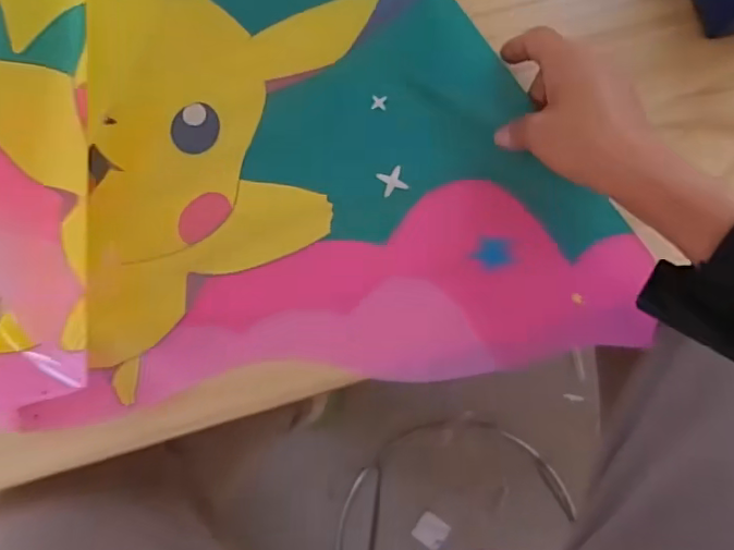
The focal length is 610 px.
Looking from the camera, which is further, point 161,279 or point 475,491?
point 475,491

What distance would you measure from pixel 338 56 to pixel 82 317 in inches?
9.66

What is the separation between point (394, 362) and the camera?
0.435m

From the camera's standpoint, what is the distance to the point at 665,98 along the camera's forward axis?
42.1 cm

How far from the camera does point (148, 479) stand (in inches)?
20.37

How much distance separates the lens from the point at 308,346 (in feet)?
1.421

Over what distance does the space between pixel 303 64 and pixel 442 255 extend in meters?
0.174

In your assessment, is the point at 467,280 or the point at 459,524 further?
the point at 459,524

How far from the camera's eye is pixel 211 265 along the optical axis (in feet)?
1.448

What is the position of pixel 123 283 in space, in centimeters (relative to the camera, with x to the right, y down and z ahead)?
(-15.8, 0.3, 41.6)

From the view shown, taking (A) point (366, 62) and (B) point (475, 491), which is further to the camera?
(B) point (475, 491)

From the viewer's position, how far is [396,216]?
0.441 meters

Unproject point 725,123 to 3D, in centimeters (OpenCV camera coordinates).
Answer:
(26.5, -11.2, 42.0)

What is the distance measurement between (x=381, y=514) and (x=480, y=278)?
0.622 meters

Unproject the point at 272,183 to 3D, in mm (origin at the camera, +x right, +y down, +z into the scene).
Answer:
(-67, -68, 440)

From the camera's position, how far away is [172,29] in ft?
1.426

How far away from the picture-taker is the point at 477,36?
1.372ft

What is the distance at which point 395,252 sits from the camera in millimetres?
440

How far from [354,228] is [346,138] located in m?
0.066

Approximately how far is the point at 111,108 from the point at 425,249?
0.249m

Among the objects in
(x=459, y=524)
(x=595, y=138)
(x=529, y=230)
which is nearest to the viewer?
(x=595, y=138)

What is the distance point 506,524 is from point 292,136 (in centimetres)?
70.1

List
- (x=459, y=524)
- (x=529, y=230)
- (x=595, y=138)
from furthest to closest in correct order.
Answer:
1. (x=459, y=524)
2. (x=529, y=230)
3. (x=595, y=138)
